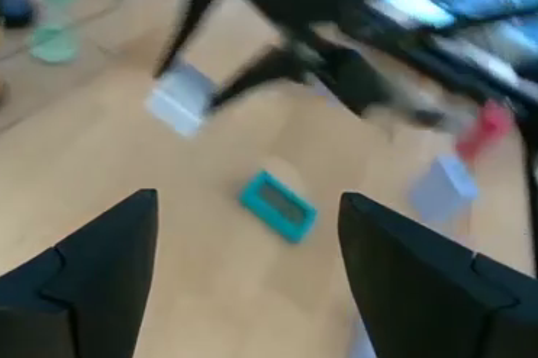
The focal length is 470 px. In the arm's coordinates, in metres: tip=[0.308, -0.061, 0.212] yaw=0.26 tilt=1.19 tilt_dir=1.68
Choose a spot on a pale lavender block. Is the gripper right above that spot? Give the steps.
Pale lavender block: pixel (445, 190)
Where the gripper would land: below the image
Gap right in the image ≈ 0.277 m
Gap up in the image ≈ 0.202 m
Image right, in the arm's axes = (cos(yaw), sin(yaw)) = (cos(0.26), sin(0.26)) = (0.966, 0.257)
Image up, in the arm's axes = (-sin(yaw), cos(yaw)) = (-0.257, 0.966)
Move = gap right × image right + gap up × image up = 0.277 × (0.966, 0.257) + 0.202 × (-0.257, 0.966) = (0.216, 0.266) m
Target = tip + move = (0.308, -0.061) + (0.216, 0.266) = (0.524, 0.205) m
Distance to move = √(0.216² + 0.266²) = 0.343 m
Lined up (within 0.02 m)? 0.343 ≥ 0.02, so no
